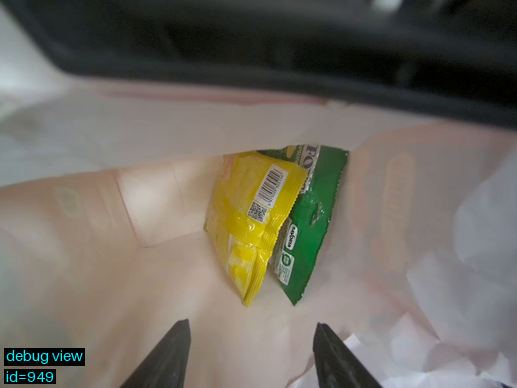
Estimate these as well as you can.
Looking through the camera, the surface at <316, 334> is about 8.7 cm away.
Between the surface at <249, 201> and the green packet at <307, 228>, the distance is 5.5 cm.
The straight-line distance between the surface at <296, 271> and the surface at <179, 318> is 10.9 cm.
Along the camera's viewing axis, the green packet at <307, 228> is 18.4 cm out.
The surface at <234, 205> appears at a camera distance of 20.8 cm.
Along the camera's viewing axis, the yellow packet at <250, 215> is 19.2 cm out.
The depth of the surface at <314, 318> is 17.5 cm.
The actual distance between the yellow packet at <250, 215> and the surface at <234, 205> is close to 2.4 cm.
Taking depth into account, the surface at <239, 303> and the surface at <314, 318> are 6.6 cm apart.
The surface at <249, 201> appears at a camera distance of 19.5 cm.
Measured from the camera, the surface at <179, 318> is 18.2 cm away.
